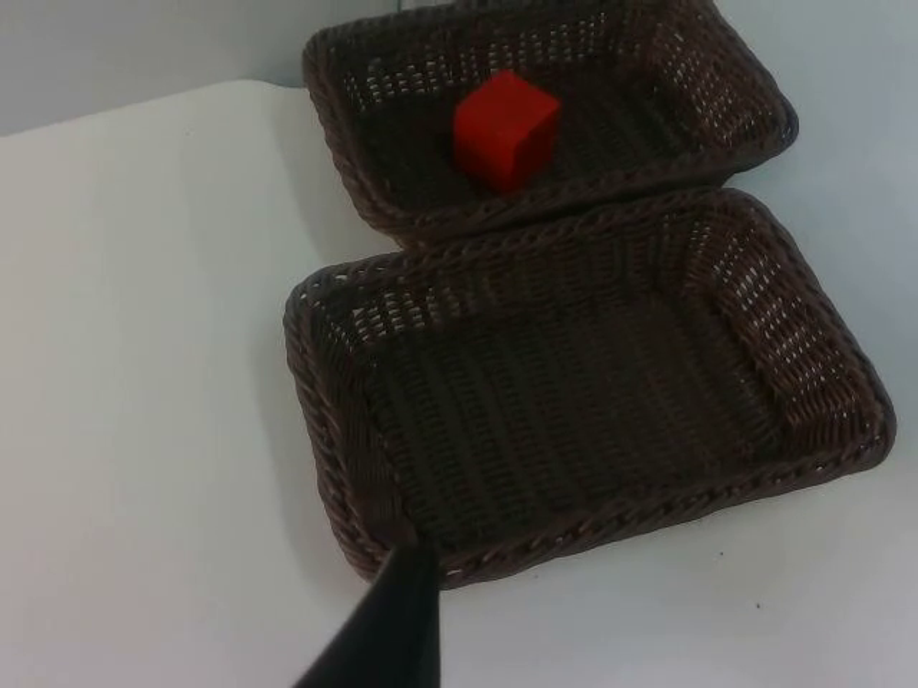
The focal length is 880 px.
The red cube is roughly 7.1 centimetres across.
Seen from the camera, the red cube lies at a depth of 55.1 centimetres.
